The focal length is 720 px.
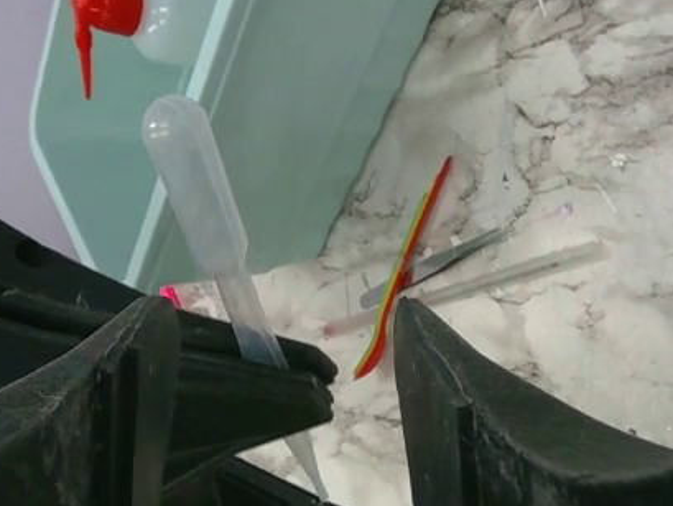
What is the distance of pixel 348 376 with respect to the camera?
18.29 inches

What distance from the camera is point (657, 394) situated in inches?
12.24

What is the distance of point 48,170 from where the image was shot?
0.471 metres

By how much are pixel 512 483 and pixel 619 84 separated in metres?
0.292

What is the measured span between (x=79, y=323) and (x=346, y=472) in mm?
331

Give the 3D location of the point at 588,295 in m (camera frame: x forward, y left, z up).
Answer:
(0.334, -0.115, -0.019)

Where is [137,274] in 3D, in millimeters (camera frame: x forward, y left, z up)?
(367, 103, -11)

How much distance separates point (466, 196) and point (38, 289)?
26.1 cm

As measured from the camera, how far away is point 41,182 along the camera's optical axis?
2.470 ft

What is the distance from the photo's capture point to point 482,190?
37.8 centimetres

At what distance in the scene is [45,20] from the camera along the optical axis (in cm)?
74.6

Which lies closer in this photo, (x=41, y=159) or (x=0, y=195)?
(x=41, y=159)

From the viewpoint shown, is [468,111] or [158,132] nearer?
[158,132]

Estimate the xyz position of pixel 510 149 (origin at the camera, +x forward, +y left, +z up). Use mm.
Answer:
(364, -88, 53)

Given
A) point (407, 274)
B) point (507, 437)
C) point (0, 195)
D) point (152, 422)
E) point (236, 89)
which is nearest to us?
point (507, 437)

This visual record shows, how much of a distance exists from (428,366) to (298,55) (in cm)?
26.2

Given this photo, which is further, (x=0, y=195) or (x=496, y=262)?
(x=0, y=195)

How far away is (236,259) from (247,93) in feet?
0.644

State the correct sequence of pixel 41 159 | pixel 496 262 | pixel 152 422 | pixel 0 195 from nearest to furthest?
pixel 152 422, pixel 496 262, pixel 41 159, pixel 0 195

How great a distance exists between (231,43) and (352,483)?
29.1 centimetres

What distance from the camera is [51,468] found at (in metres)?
0.078

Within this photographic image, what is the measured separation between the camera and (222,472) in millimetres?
573

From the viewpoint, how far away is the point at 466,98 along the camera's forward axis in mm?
384
